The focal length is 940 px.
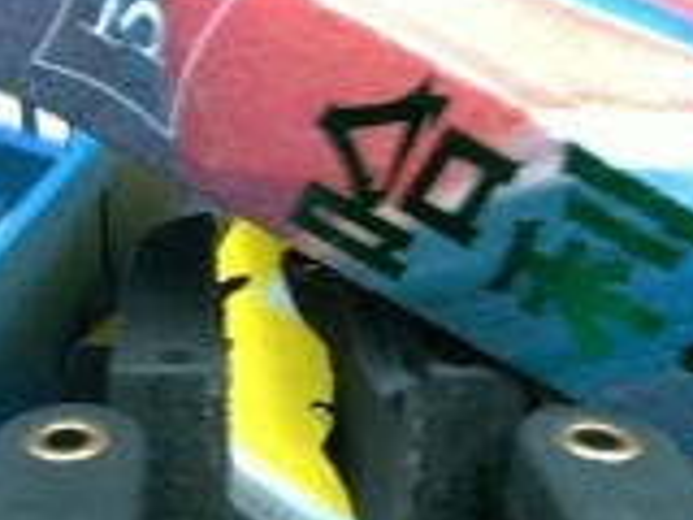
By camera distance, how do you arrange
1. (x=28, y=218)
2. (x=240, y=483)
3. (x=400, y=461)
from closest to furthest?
1. (x=400, y=461)
2. (x=28, y=218)
3. (x=240, y=483)

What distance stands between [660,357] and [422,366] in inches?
1.08

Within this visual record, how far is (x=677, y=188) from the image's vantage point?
0.093m

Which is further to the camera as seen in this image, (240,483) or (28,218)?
(240,483)

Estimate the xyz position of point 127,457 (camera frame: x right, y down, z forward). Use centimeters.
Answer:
(-1.7, 1.5, 7.1)

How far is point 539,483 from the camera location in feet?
0.233

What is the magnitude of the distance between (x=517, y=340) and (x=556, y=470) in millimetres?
20

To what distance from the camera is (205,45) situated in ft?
0.304

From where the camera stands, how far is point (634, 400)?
10.1cm

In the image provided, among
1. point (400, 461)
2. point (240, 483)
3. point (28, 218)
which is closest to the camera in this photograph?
point (400, 461)

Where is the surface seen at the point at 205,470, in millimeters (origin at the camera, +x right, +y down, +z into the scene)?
(-13, 19, 82)

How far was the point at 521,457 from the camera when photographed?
0.244 feet

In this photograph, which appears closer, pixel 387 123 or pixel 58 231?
pixel 387 123

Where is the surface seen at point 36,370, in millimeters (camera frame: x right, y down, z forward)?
(-64, 23, 188)

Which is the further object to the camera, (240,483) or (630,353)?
(240,483)

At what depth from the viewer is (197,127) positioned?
0.096 m

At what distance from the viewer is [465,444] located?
8.5 centimetres

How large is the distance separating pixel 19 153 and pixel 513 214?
0.132 meters

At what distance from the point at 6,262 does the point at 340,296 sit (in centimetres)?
8.5

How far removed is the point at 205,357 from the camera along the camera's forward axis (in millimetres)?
82

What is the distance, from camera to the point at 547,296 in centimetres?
9.4

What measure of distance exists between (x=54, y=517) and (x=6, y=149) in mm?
146

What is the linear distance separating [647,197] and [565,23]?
18 mm
